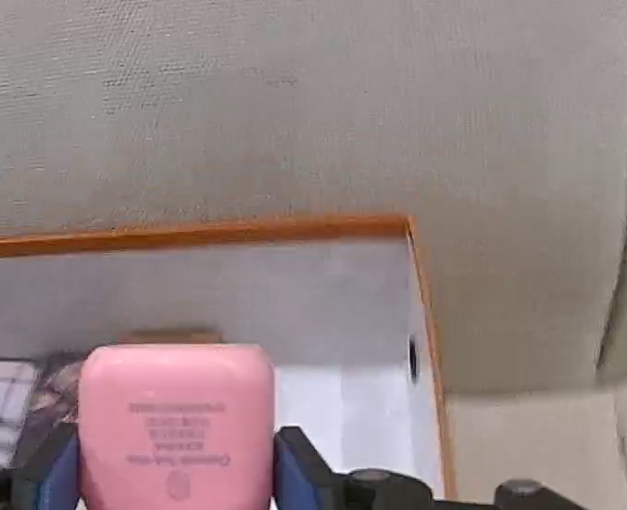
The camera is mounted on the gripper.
Out of the spot at pixel (x=99, y=418) and the spot at pixel (x=157, y=34), the one further from the camera is the spot at pixel (x=157, y=34).
The spot at pixel (x=410, y=135) is farther from the camera than the pink bottle at (x=179, y=468) by 0.186 m.
From where the picture was taken, the spot at pixel (x=366, y=349) is about 0.351 m away.
Going straight from the spot at pixel (x=99, y=418) to the pink bottle at (x=179, y=468) covers 0.017 m.
Comparing the spot at pixel (x=206, y=421) and the spot at pixel (x=214, y=207), the smaller distance from the camera belongs to the spot at pixel (x=206, y=421).
From the lens, the spot at pixel (x=174, y=13) is about 0.275 m away.
As the crow flies, the spot at pixel (x=410, y=135) to the spot at pixel (x=157, y=34) is 0.117 m.
